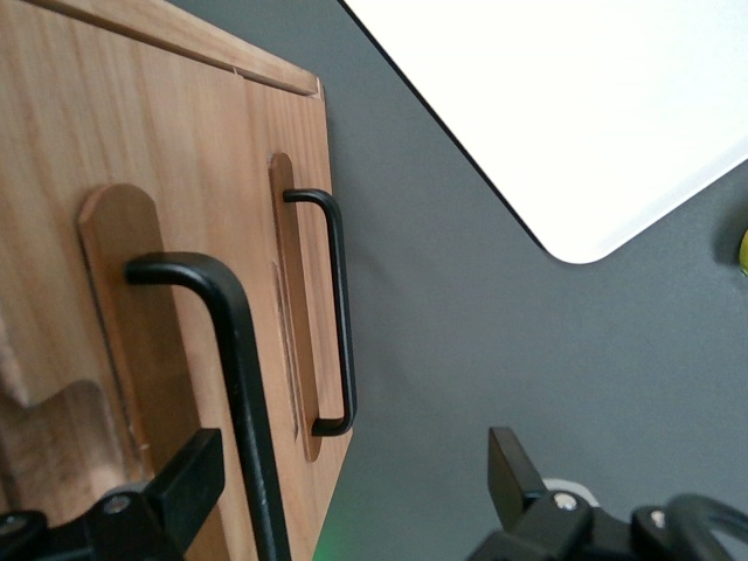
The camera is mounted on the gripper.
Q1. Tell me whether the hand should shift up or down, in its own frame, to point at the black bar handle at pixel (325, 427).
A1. down

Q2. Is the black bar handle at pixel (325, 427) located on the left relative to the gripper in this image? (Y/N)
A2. Y

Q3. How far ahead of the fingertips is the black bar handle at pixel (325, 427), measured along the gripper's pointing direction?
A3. 15 centimetres

